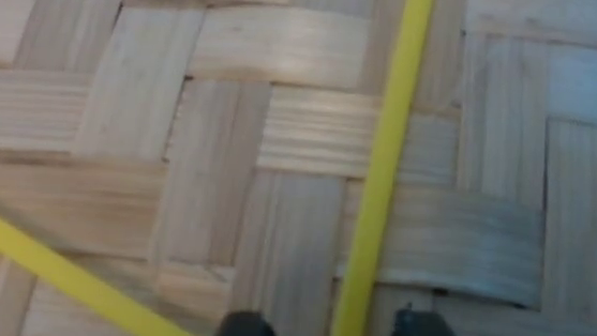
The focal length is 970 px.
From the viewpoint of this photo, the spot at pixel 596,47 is 5.5 inches away.
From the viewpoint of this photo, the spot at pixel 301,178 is 5.2 inches away.
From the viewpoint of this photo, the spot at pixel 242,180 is 5.3 inches away.
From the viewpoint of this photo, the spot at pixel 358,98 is 5.4 inches away.
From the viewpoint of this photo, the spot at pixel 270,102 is 5.4 inches away.
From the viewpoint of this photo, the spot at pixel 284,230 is 5.1 inches away.
